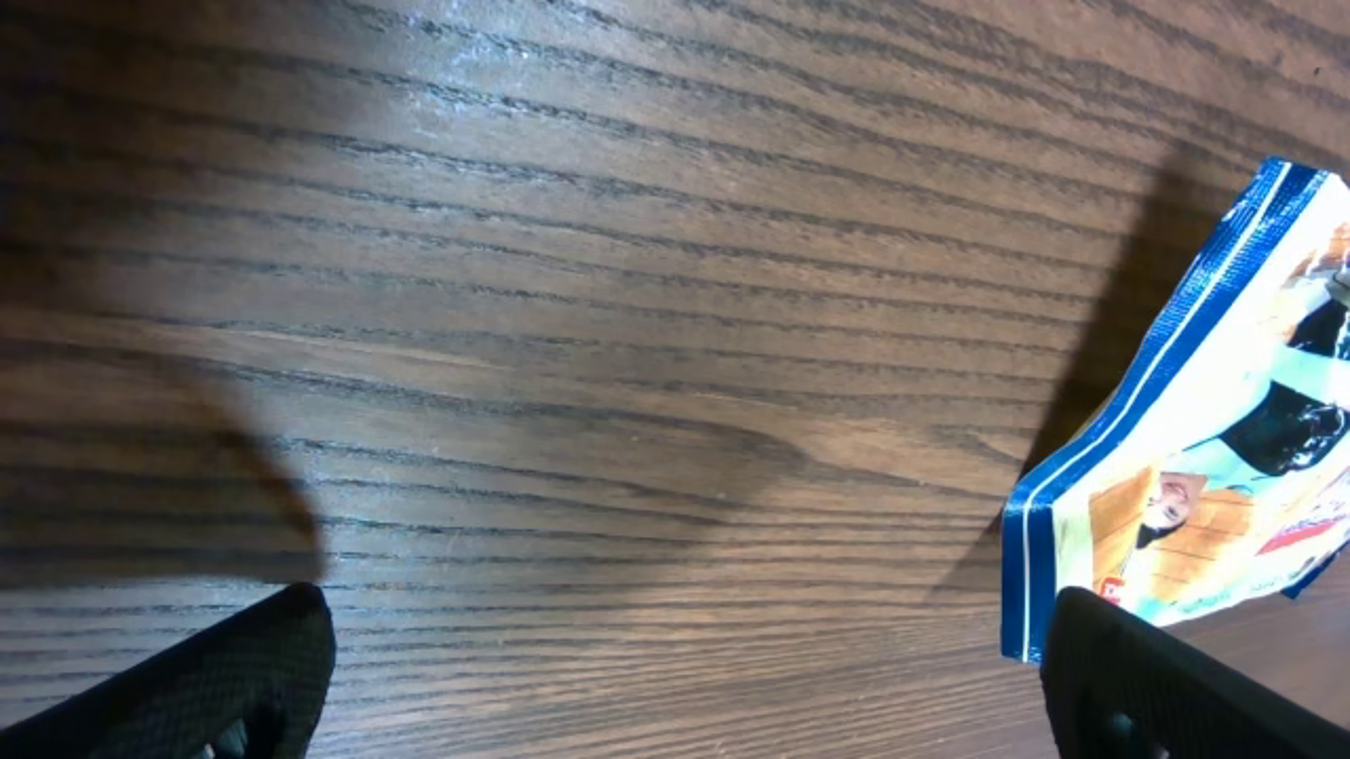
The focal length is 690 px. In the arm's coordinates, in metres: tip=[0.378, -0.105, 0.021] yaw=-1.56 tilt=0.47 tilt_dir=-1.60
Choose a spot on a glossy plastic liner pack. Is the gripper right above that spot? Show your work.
Glossy plastic liner pack: pixel (1178, 515)
Going straight down, the gripper lands at: (597, 509)
Gap right in the picture ~ 0.151 m
Gap up in the picture ~ -0.038 m
Picture right, in the arm's axes = (cos(yaw), sin(yaw)) = (cos(-1.56), sin(-1.56)) = (0.011, -1.000)
Picture up, in the arm's axes = (-sin(yaw), cos(yaw)) = (1.000, 0.011)
Move = gap right * picture right + gap up * picture up = 0.151 * (0.011, -1.000) + (-0.038) * (1.000, 0.011) = (-0.036, -0.151) m
Goal = tip + move = (0.378, -0.105) + (-0.036, -0.151) = (0.342, -0.256) m
Length of the move = sqrt((-0.036)**2 + (-0.151)**2) = 0.155 m
Lined up (within 0.02 m)? 0.155 >= 0.02, so no
